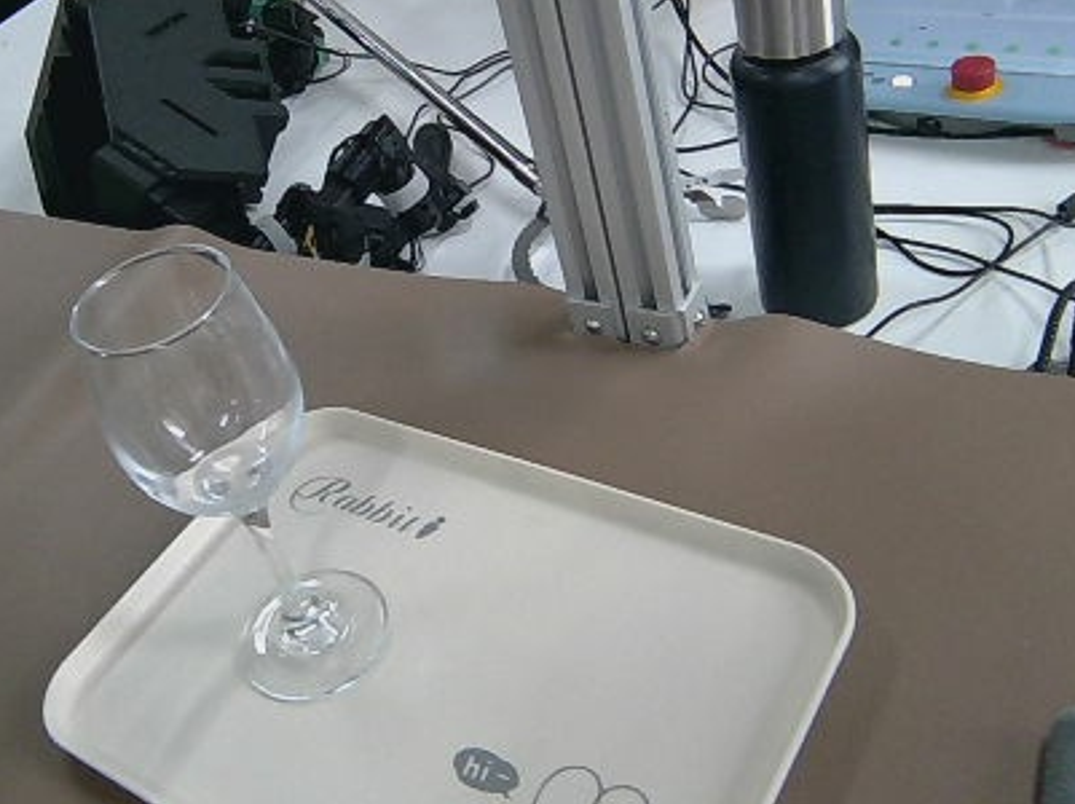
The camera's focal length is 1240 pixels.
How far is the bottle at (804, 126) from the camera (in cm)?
66.5
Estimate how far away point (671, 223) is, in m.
0.602
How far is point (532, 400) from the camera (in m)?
0.638
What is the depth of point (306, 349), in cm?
73.4
